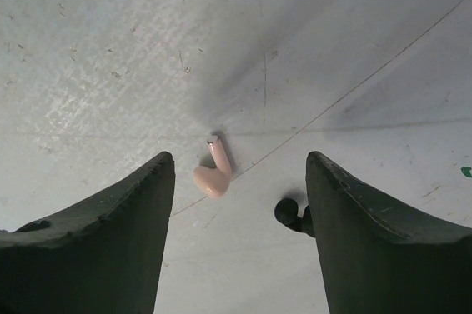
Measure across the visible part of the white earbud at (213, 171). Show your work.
Real size ≈ 2.3 cm
Endpoints: (204, 193), (224, 150)
Size in pixels = √((224 - 204)² + (193 - 150)²) = 47 px
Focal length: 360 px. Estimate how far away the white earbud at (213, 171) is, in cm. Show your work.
Distance from the camera = focal length × real size / size in pixels = 360 × 2.3 / 47 = 17.6 cm
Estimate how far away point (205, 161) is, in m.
0.178
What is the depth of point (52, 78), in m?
0.163
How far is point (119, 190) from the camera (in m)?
0.100
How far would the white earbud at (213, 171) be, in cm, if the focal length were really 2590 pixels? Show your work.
Distance from the camera = focal length × real size / size in pixels = 2590 × 2.3 / 47 = 126.7 cm
